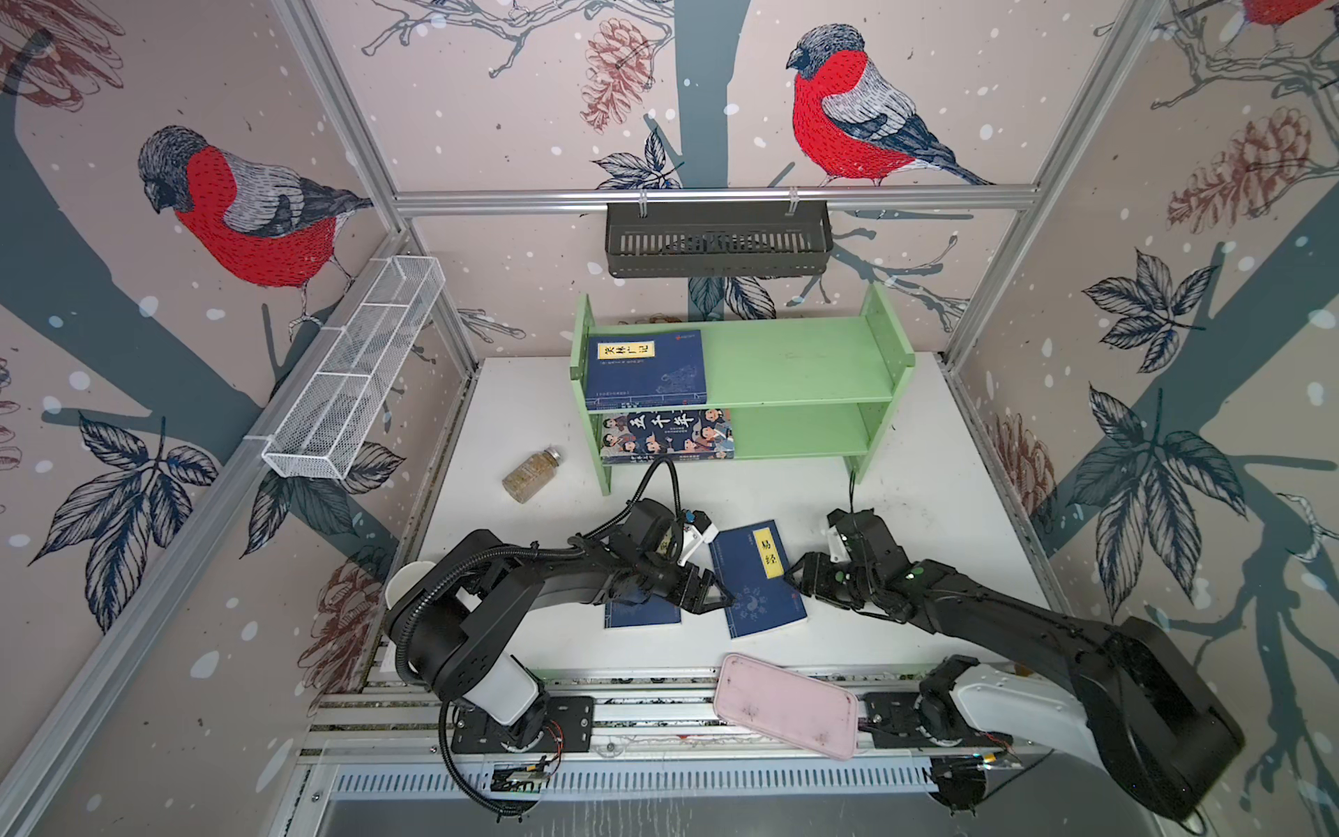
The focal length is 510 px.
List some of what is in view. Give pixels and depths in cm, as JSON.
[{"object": "black hanging wire basket", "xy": [646, 239], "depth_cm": 95.3}, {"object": "pink plastic case", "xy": [808, 711], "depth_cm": 73.3}]
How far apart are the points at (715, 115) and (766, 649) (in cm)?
89.7
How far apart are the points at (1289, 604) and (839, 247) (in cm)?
81.0
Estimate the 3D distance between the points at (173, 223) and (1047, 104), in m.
1.24
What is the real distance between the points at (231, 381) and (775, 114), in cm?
89.4
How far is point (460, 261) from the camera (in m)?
1.06
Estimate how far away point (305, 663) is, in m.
0.74
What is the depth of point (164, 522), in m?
0.55
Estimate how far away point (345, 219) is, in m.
0.85
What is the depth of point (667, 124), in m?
0.88
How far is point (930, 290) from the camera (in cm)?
112.7
